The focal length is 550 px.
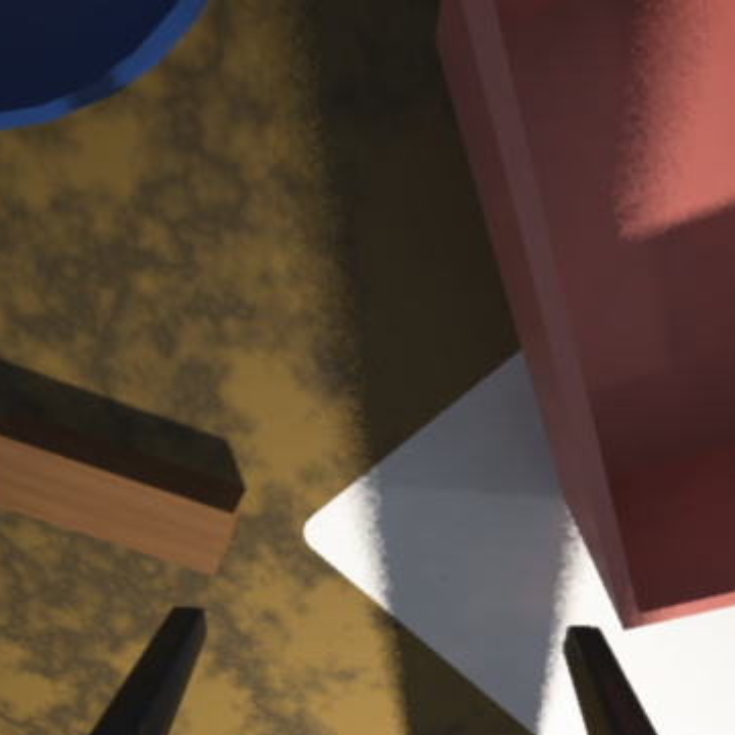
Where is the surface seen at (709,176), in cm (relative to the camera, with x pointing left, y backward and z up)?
(-9.6, -15.7, 5.3)

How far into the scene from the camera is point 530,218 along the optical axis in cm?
10.5

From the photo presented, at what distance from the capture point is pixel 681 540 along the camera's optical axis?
15.1 centimetres

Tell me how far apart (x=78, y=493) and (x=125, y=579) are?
5.7cm

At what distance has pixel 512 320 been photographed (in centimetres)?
17.8

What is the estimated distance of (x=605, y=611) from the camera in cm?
21.4

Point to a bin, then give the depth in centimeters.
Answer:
[727,216], 16.0 centimeters

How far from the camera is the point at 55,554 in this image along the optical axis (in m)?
0.225

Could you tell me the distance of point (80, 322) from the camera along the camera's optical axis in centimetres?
19.0

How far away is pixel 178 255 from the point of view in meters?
0.180

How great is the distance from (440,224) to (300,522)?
0.397 ft

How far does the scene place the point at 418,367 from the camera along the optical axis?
0.609 feet

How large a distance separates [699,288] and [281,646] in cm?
21.5

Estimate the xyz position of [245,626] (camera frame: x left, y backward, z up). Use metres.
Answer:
(0.054, -0.231, -0.115)

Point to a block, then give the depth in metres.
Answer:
[108,491], 0.191 metres
